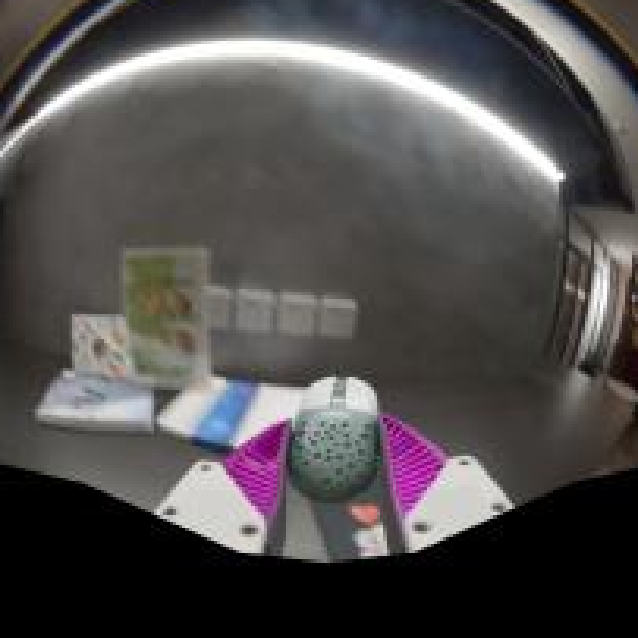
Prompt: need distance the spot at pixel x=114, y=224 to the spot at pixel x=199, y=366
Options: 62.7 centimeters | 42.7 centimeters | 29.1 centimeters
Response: 42.7 centimeters

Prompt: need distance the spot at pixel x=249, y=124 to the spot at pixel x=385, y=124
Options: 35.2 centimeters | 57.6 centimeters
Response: 35.2 centimeters

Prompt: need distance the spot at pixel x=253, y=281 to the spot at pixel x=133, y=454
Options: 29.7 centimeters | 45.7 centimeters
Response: 45.7 centimeters

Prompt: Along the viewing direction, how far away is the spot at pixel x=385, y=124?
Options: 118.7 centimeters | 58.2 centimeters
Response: 58.2 centimeters

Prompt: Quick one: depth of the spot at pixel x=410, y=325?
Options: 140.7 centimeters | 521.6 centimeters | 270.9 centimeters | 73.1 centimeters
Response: 73.1 centimeters

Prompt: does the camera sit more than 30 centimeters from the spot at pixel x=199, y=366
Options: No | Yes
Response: Yes

